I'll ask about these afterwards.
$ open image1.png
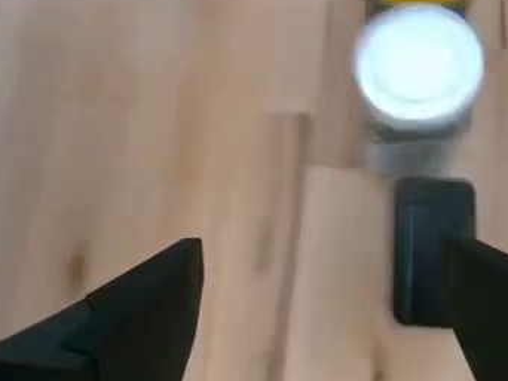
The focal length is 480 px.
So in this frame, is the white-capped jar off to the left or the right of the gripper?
right
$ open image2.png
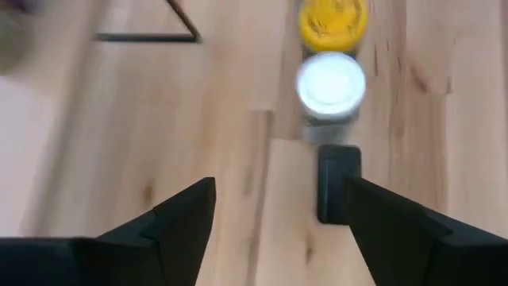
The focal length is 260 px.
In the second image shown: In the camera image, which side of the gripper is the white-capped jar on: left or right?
right
